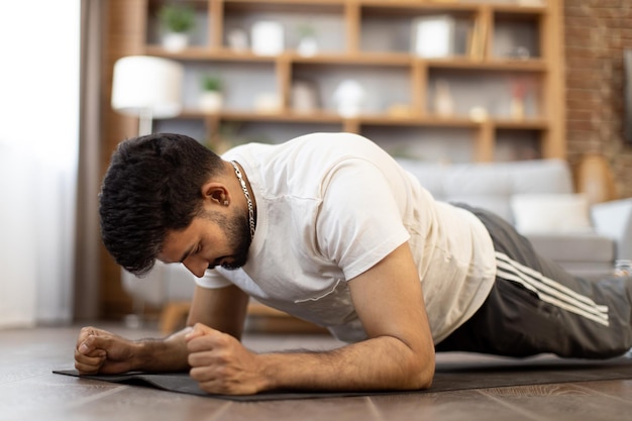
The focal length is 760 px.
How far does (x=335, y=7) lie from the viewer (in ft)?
17.1

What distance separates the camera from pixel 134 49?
4.98m

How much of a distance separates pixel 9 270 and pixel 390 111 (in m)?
2.63

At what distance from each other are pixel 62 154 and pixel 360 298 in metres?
3.51

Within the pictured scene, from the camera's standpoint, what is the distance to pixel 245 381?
1.16m

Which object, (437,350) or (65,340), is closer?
(437,350)

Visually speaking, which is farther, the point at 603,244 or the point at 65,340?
the point at 603,244

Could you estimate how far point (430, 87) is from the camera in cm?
537

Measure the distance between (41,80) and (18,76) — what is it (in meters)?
0.25

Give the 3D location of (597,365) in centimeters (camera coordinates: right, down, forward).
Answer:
(72, 40, 193)

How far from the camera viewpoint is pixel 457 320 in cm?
164

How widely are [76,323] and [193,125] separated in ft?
5.37

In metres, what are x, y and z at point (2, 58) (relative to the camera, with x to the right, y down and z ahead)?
(-1.53, -0.74, 3.69)

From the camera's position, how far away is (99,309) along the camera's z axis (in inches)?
182

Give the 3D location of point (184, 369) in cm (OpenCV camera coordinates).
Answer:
(-28, 33, 159)

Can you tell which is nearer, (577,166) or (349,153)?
(349,153)

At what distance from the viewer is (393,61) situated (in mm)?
5102

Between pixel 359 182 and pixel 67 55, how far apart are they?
351cm

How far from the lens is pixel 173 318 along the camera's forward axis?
3.76 metres

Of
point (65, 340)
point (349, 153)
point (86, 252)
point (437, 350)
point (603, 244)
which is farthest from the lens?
point (86, 252)

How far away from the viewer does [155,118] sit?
5148 mm

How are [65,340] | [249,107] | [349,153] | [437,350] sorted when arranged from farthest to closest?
[249,107] → [65,340] → [437,350] → [349,153]

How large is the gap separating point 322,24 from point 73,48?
1.79 m
